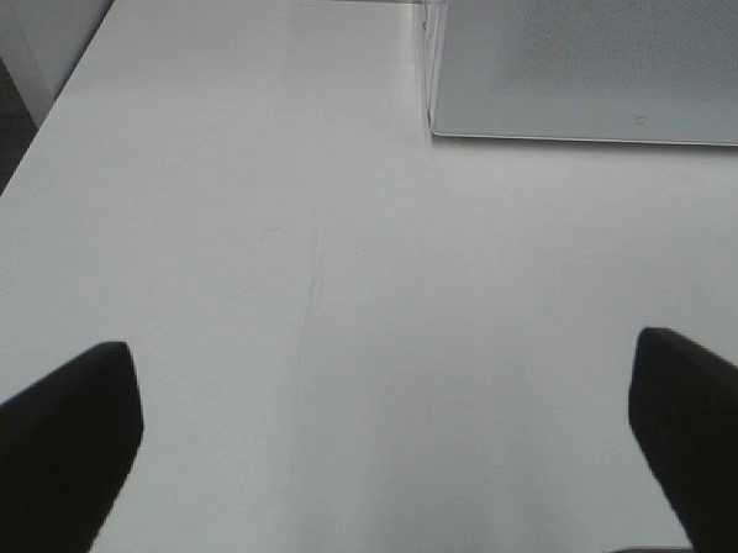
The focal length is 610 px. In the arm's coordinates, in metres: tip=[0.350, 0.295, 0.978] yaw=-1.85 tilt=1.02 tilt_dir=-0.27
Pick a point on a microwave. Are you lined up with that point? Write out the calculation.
Microwave: pixel (617, 47)
Spot straight below the gripper: below the image
Gap right in the image ≈ 0.167 m
Gap up in the image ≈ 0.334 m
Image right, in the arm's axes = (cos(yaw), sin(yaw)) = (cos(-1.85), sin(-1.85)) = (-0.276, -0.961)
Image up, in the arm's axes = (-sin(yaw), cos(yaw)) = (0.961, -0.276)
Move = gap right × image right + gap up × image up = 0.167 × (-0.276, -0.961) + 0.334 × (0.961, -0.276) = (0.275, -0.253) m
Target = tip + move = (0.350, 0.295) + (0.275, -0.253) = (0.625, 0.042) m
Distance to move = √(0.275² + (-0.253)²) = 0.374 m
Lined up (within 0.02 m)? 0.374 ≥ 0.02, so no
